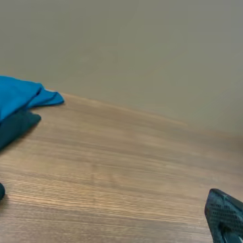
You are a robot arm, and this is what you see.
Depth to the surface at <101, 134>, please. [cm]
It's roughly 48.6 centimetres from the lens.
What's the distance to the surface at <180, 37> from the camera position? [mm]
Close to 588 millimetres.
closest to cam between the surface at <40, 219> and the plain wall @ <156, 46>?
The nearer one is the surface at <40, 219>.
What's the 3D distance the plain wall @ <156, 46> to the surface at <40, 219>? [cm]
It's about 49.5 centimetres.
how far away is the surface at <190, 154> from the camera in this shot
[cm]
Its depth is about 56.0 centimetres.
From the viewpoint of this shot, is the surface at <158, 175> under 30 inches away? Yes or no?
Yes.
